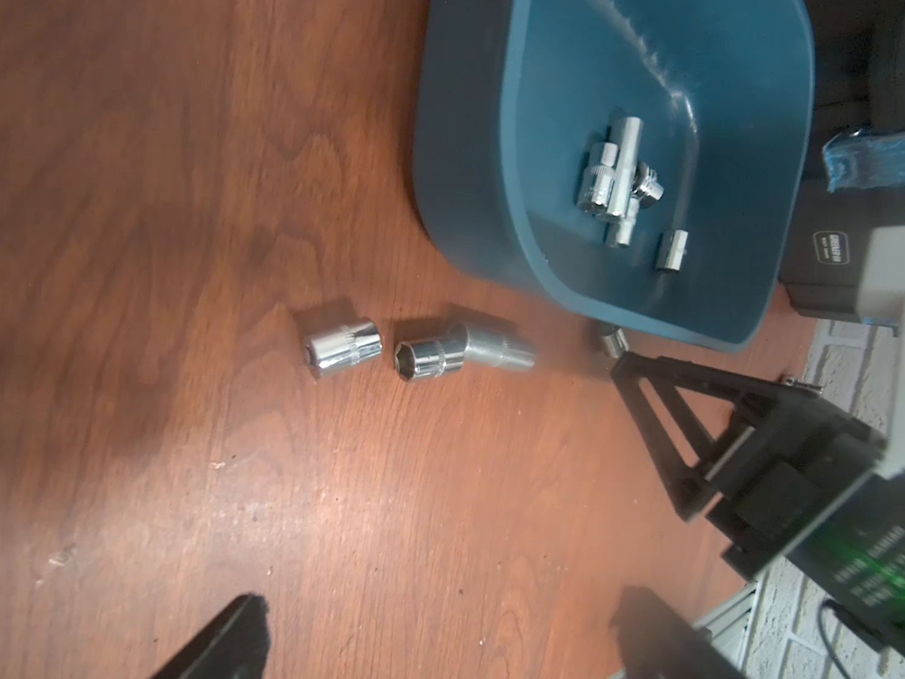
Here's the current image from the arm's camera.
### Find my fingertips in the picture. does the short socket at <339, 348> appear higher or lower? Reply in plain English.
The short socket at <339, 348> is higher in the picture.

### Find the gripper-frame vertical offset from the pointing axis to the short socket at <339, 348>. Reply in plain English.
A correction of 2.7 centimetres up.

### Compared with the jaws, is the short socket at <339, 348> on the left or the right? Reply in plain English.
left

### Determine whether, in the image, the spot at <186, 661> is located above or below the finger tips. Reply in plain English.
The spot at <186, 661> appears below the finger tips in the image.

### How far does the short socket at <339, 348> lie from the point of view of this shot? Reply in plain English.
Roughly 14.6 centimetres.

